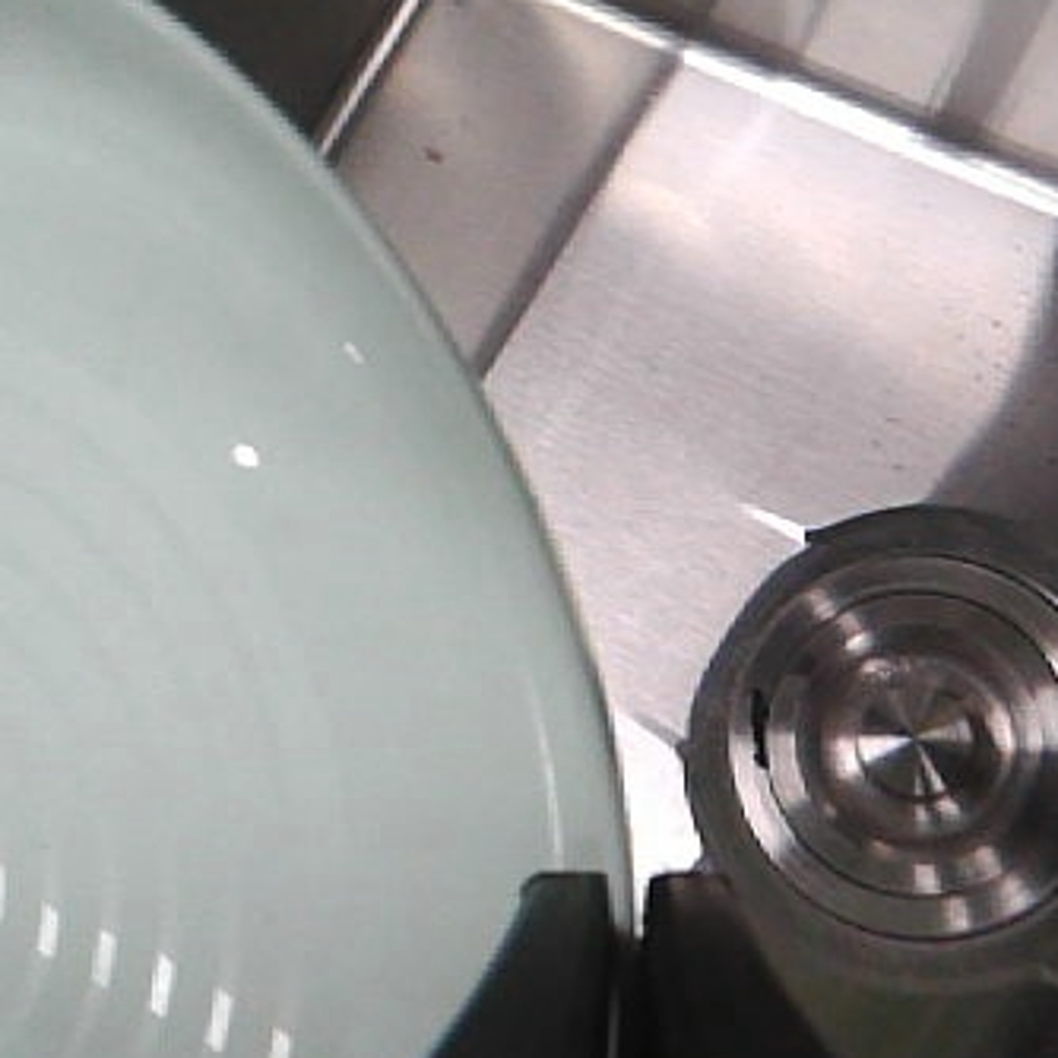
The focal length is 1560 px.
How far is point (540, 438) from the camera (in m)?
0.492
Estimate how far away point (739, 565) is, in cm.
45.9
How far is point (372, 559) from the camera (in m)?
0.142
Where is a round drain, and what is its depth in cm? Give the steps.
Pixel: (910, 726)
Edges: (842, 916), (1002, 530)
Span in the image = sqrt((1002 - 842)**2 + (916 - 530)**2) = 418 px
Actual span ~ 11.6 cm
Depth = focal length * actual span / span in the image = 1560 * 11.6 / 418 = 43.3 cm
